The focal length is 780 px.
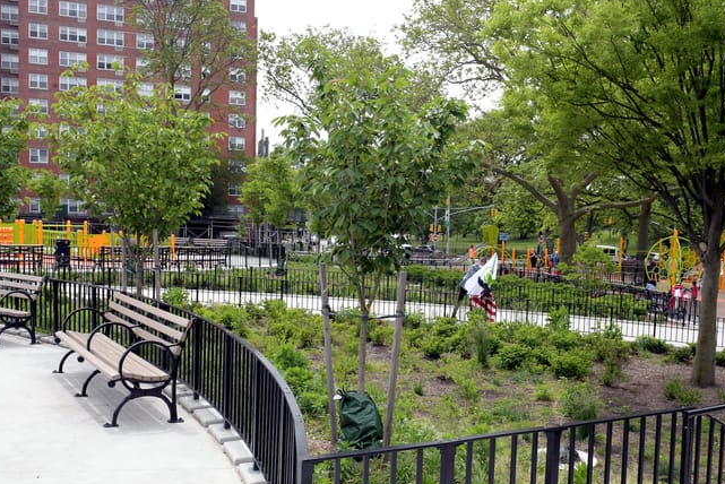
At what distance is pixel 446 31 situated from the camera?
29.8 metres

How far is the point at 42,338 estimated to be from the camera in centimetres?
1244

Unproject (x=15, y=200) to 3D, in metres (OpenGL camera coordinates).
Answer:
(-7.83, 0.91, -18.39)

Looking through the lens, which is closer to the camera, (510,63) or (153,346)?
(153,346)

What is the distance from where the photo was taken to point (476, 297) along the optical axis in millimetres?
16510

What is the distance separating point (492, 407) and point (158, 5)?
144 ft

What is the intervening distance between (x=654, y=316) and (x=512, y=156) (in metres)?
15.4

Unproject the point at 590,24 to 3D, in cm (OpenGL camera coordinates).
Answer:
(340, 323, -1153)

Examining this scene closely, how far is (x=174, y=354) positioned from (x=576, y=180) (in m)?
10.6

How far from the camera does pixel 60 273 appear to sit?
2293 cm

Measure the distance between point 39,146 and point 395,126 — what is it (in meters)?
68.6

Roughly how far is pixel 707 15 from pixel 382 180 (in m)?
6.54

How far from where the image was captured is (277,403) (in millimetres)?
5259

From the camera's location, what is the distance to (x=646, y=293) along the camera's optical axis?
22804 mm

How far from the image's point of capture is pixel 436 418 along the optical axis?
9328 mm

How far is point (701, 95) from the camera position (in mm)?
11749

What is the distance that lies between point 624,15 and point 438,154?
6.25m

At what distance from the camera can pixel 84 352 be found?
877 cm

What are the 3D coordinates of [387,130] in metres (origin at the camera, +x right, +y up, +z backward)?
(0.22, 0.94, -6.69)

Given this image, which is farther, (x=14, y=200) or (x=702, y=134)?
(x=14, y=200)

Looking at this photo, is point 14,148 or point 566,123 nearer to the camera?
point 566,123

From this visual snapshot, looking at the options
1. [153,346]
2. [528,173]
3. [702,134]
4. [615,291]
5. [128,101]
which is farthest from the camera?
[528,173]

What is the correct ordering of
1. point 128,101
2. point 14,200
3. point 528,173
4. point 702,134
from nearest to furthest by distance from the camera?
point 702,134 → point 128,101 → point 14,200 → point 528,173
